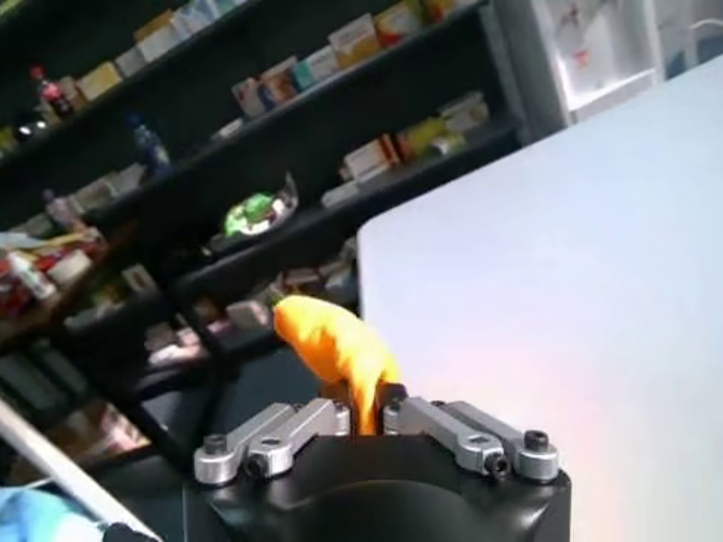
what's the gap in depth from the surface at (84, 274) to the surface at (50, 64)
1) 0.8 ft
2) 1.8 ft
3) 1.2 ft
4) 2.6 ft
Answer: 3
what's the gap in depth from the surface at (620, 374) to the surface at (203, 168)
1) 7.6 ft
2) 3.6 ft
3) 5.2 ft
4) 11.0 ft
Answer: 3
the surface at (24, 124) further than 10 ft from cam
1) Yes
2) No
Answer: 2
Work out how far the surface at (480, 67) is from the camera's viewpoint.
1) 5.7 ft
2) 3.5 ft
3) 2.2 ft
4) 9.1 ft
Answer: 1
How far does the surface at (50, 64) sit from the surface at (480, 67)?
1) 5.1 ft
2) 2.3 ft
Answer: 1
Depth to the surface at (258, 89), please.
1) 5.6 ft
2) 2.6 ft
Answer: 1
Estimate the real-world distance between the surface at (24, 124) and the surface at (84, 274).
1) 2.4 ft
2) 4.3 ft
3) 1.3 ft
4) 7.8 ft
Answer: 1
